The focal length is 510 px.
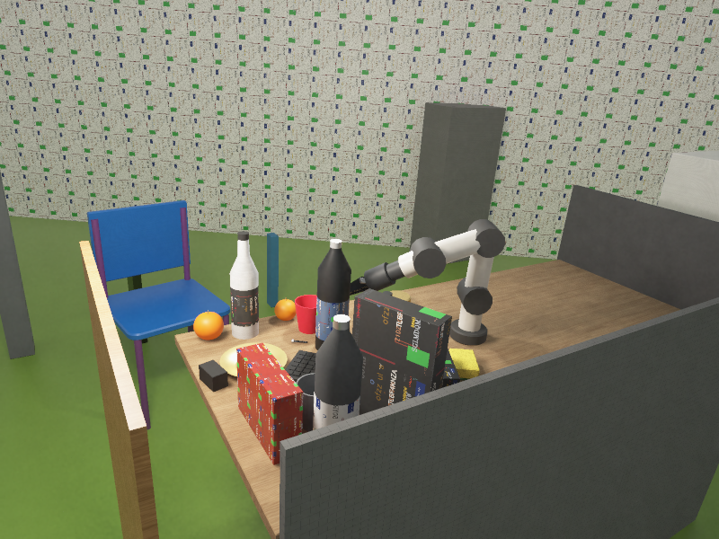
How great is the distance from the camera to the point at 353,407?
3.123 ft

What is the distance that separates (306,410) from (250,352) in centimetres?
17.1

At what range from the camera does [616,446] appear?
1292 millimetres

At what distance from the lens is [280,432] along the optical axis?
976mm

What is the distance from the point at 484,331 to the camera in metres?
1.497

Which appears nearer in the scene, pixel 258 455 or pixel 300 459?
pixel 300 459

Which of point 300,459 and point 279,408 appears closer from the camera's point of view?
point 300,459

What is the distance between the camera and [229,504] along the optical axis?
1.828 metres

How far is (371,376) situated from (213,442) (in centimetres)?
128.5

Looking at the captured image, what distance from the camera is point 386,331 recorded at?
104.6 centimetres

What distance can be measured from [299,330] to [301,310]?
0.256ft

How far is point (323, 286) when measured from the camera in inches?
51.93

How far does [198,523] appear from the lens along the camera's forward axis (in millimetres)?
1746

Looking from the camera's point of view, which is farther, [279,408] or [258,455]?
[258,455]

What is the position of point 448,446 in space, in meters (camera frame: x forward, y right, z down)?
(0.916, 0.160, 0.318)

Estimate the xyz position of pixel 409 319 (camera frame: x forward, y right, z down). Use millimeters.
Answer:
(1003, 98, 98)

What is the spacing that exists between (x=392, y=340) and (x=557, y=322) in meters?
0.847
